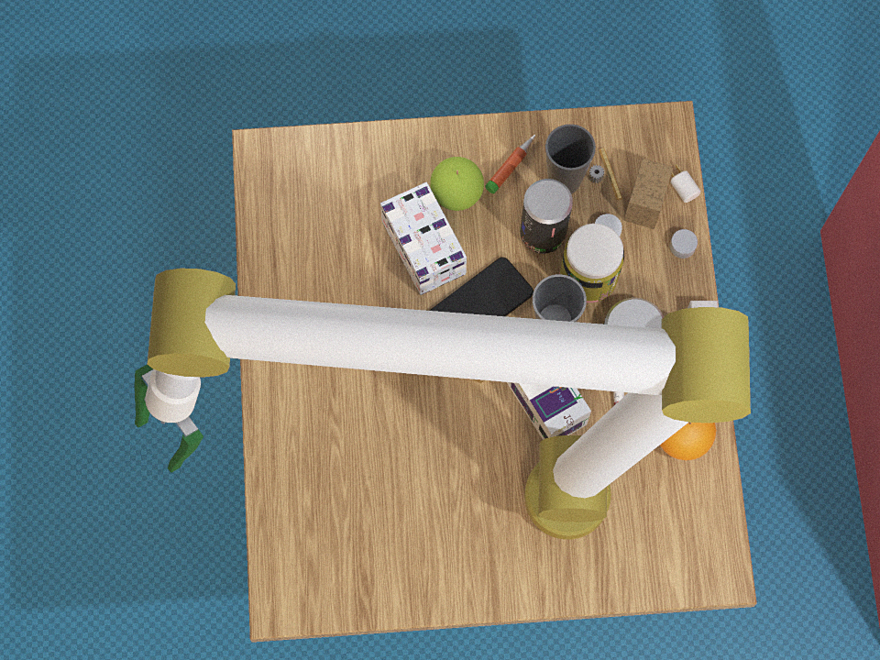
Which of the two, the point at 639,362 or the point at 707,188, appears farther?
the point at 707,188

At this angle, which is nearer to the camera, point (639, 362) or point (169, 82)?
point (639, 362)

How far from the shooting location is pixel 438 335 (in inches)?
67.25

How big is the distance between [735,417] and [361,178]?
0.899 metres

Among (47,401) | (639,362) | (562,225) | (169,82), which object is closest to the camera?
(639,362)

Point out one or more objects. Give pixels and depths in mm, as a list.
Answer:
- cup (559, 299): 2340 mm
- jar (594, 259): 2266 mm

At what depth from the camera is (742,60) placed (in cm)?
315.0

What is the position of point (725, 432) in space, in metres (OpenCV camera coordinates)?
(0.390, 0.140, 2.304)

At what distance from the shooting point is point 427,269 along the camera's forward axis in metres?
2.301

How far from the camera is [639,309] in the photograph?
232.2 cm

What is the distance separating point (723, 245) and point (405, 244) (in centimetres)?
91.4

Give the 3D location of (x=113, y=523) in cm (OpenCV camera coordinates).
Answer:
(-55.7, 33.1, 287.7)

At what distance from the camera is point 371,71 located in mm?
3142

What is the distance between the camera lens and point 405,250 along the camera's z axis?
2.310m

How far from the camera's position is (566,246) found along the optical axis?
7.515 feet

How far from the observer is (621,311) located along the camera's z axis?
7.615ft

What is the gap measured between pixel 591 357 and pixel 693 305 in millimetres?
684

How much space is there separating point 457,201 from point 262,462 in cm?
45.1
